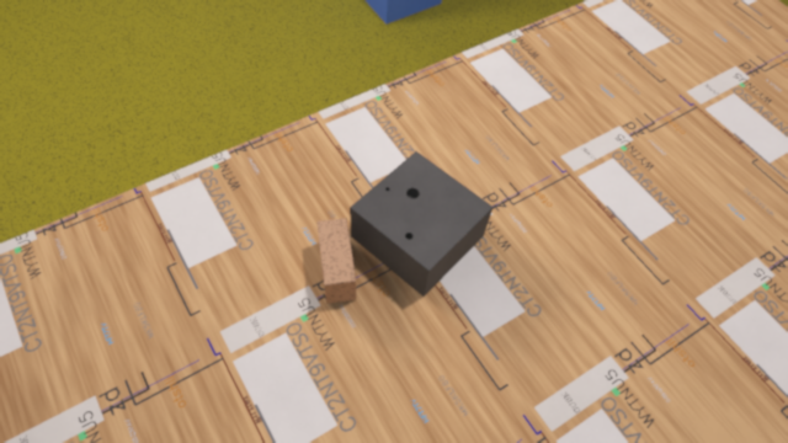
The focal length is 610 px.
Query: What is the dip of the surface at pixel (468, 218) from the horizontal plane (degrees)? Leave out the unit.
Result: 1
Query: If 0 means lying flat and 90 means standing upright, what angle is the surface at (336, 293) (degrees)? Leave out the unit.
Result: 90
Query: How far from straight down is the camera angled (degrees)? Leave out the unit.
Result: 33
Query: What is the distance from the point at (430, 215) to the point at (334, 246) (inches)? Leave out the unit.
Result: 3.4
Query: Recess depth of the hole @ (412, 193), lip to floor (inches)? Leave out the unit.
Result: 0.4
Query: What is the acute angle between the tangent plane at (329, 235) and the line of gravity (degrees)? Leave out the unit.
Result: 90
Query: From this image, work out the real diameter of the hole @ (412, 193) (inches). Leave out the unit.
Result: 0.5
